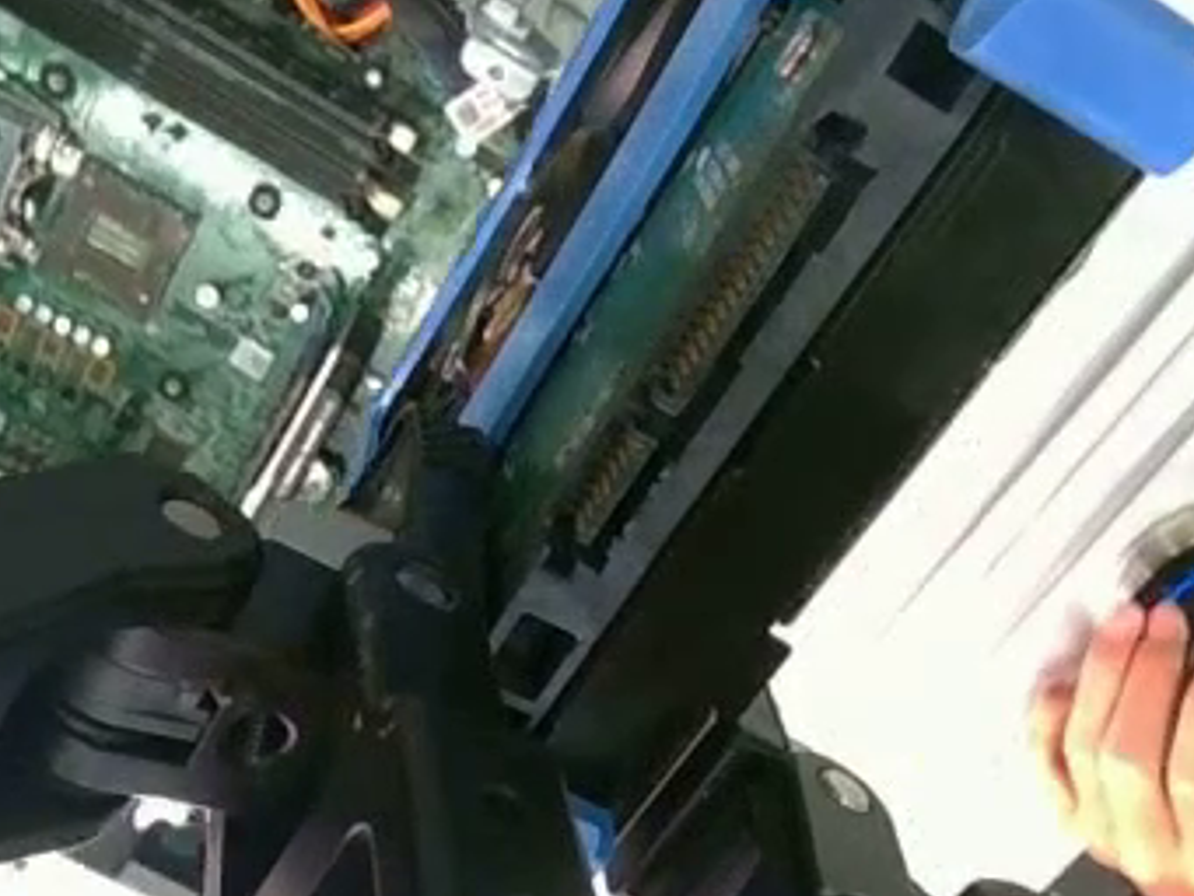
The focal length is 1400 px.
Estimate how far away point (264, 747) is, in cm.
10.8
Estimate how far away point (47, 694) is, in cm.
10.0
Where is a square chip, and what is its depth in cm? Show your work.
Pixel: (113, 239)
Opposite edges: (56, 208), (175, 267)
Size in the image = sqrt((175 - 56)^2 + (267 - 208)^2) = 133 px
Real size ≈ 4.4 cm
Depth = focal length * real size / size in the image = 1400 * 4.4 / 133 = 46.3 cm
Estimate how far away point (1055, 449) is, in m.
0.497
